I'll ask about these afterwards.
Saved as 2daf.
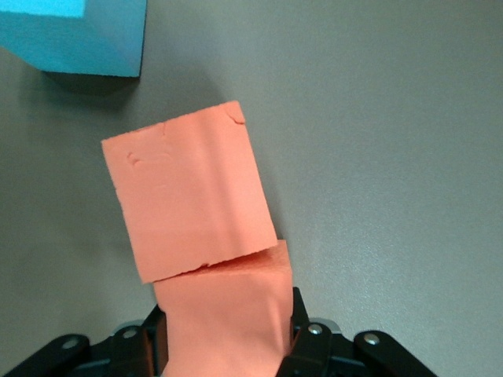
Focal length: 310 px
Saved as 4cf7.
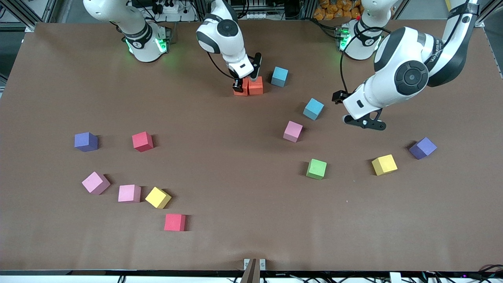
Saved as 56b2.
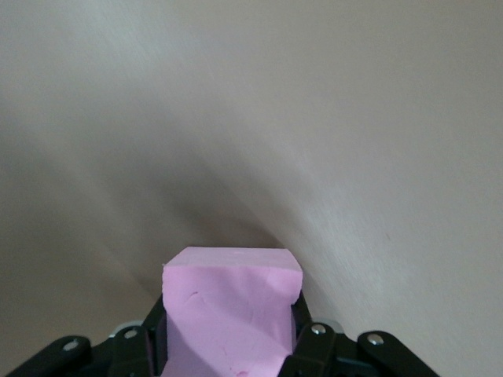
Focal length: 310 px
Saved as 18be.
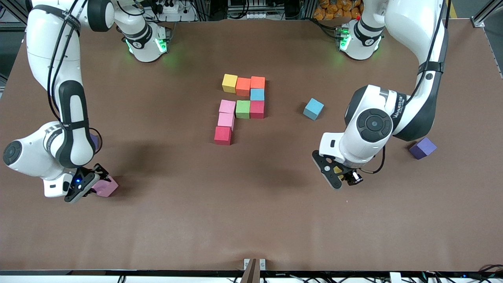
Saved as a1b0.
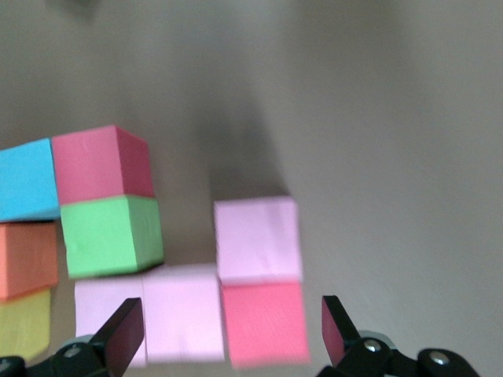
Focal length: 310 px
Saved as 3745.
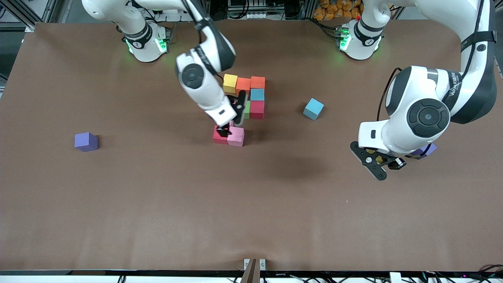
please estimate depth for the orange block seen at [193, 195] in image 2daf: Approximately 12.2cm.
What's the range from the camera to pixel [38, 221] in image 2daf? 18.1cm from the camera.
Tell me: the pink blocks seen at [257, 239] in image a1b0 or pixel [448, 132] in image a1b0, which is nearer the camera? The pink blocks seen at [257, 239] in image a1b0 is closer to the camera.
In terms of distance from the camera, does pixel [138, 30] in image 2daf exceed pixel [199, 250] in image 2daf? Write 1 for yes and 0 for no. 1
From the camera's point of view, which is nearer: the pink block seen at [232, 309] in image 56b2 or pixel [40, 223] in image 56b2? the pink block seen at [232, 309] in image 56b2
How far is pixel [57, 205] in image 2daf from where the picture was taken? 18.1cm, roughly.
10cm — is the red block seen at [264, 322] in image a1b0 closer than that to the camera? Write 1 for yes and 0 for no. 0
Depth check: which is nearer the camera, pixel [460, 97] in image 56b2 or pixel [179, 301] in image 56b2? Should be pixel [179, 301] in image 56b2.
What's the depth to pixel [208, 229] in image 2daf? Estimated at 12.2cm.
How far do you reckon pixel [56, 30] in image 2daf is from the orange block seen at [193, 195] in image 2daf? Around 9.4cm.
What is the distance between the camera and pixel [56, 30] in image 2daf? The depth is 13.0cm.
